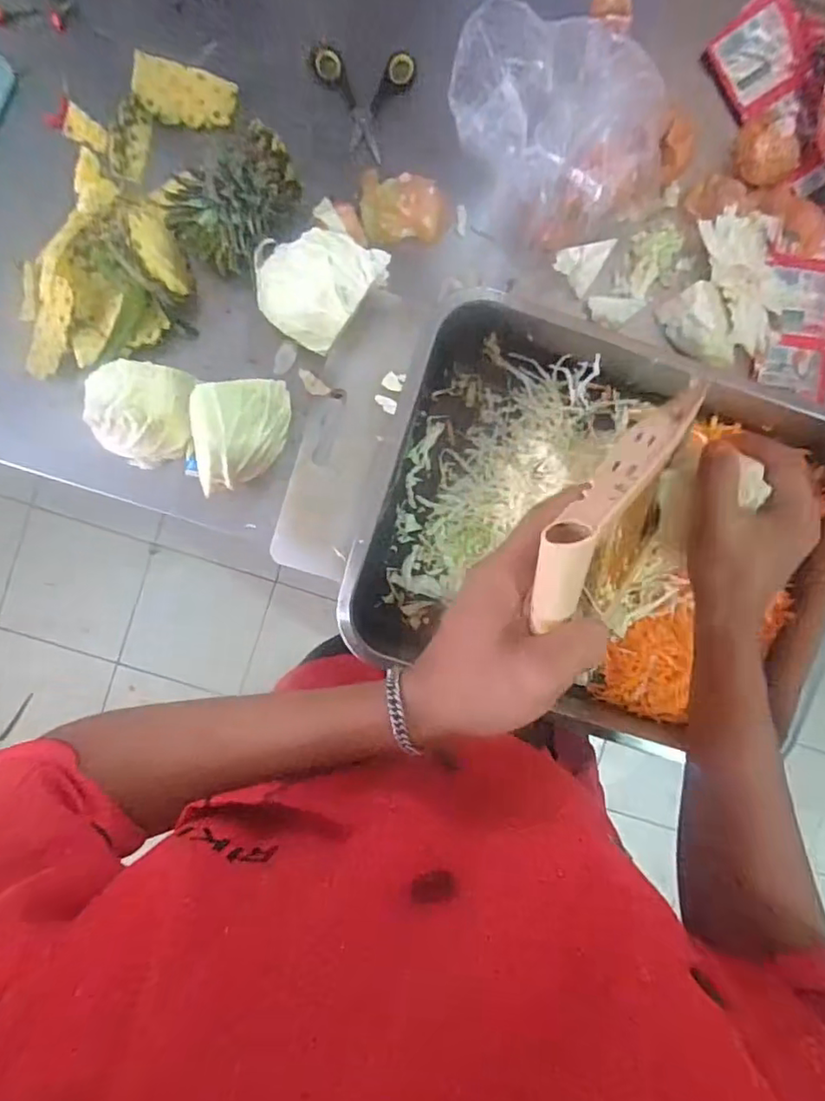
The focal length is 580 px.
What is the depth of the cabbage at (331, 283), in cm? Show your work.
Opposite edges: (350, 237), (275, 328)
True span ≈ 10.9 cm
Span in pixels = √((350 − 275)² + (328 − 237)²) = 118 px
Distance = focal length × true span ÷ span in pixels = 580 × 10.9 ÷ 118 = 53.6 cm
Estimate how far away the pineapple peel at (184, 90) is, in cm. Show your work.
Opposite edges: (131, 79), (236, 110)
True span ≈ 10.4 cm
Span in pixels = √((236 − 131)² + (110 − 79)²) = 109 px
Distance = focal length × true span ÷ span in pixels = 580 × 10.4 ÷ 109 = 55.3 cm
